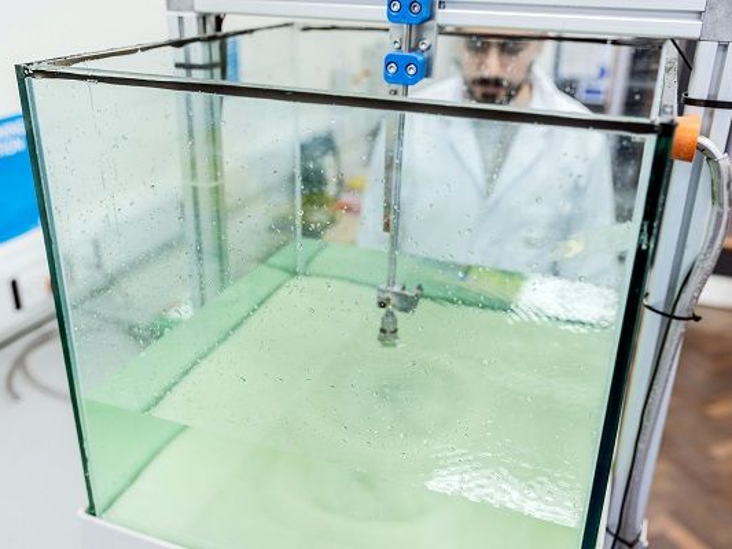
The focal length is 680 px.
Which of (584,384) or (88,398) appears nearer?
(584,384)

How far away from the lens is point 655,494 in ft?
6.23

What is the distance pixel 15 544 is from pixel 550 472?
2.56ft

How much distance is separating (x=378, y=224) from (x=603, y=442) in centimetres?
45

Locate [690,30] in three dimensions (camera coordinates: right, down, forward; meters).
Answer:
(0.34, -0.26, 0.72)

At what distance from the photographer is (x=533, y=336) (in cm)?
90

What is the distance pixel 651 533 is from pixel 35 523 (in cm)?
148

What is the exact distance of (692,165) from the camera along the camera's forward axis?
0.75 metres

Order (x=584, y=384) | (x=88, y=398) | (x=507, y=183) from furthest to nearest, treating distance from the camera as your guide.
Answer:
(x=507, y=183)
(x=88, y=398)
(x=584, y=384)

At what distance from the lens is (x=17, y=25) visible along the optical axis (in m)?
1.20

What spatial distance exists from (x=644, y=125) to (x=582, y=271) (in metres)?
0.35

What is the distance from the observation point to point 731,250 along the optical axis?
2981 mm

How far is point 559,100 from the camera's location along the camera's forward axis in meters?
1.40

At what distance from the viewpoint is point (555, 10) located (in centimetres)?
77

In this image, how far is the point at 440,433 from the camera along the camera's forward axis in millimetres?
745

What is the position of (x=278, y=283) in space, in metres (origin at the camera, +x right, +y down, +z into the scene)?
(-0.11, 0.01, 0.84)

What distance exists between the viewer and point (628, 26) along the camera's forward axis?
2.42 feet

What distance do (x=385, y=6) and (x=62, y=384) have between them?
3.11ft

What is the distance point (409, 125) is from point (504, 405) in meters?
0.33

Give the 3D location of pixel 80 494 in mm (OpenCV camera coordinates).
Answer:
(-455, 351, 1086)

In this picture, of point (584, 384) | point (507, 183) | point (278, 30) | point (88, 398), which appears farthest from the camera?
point (278, 30)

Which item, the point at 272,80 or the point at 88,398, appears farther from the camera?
the point at 272,80

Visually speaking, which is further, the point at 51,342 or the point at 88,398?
the point at 51,342
